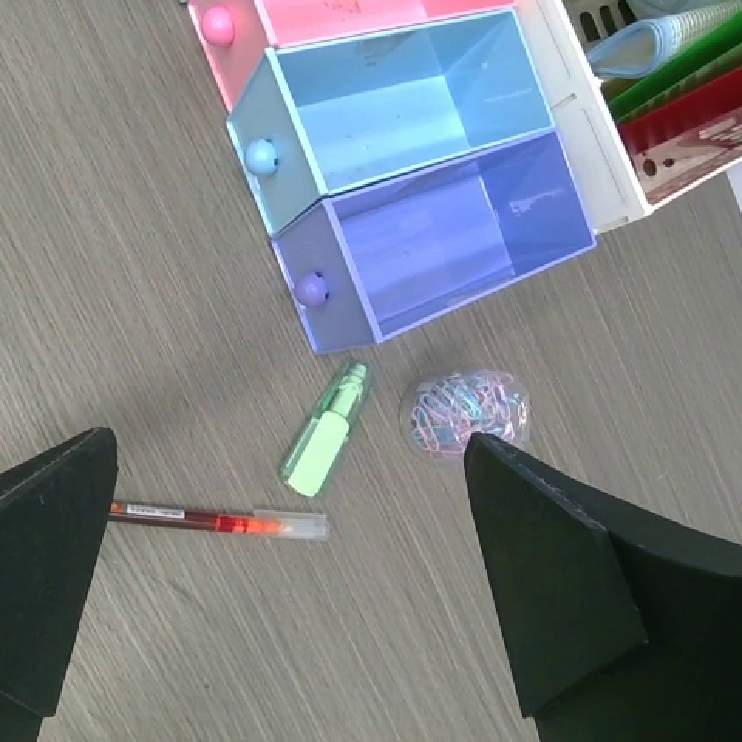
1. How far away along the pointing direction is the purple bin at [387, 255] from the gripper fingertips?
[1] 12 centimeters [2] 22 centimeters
[2] 22 centimeters
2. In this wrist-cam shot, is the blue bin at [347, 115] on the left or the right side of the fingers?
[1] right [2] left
[1] right
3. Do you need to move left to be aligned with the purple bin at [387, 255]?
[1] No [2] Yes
[1] No
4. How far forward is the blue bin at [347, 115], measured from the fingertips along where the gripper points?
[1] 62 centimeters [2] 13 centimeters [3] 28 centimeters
[3] 28 centimeters
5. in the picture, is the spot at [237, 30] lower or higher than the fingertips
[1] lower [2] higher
[2] higher
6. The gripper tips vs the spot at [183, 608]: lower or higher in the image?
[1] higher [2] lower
[1] higher
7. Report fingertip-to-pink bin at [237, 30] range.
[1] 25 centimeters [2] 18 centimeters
[1] 25 centimeters
